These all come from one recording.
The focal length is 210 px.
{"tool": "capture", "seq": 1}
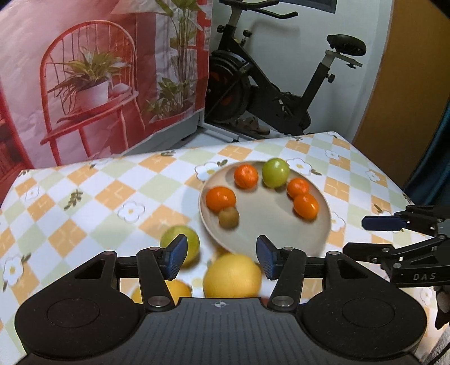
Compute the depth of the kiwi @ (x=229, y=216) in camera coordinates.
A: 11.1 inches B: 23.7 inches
A: 11.1 inches

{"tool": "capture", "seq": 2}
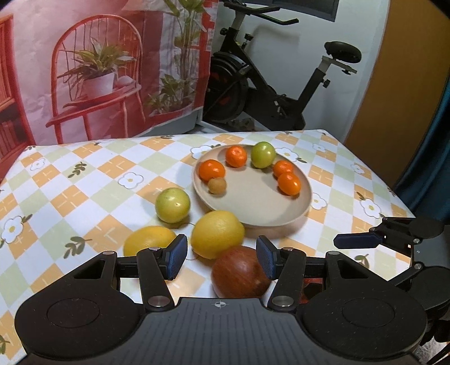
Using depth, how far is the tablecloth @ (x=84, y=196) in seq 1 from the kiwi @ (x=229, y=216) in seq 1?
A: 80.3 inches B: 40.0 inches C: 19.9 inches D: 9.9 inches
D: 9.9 inches

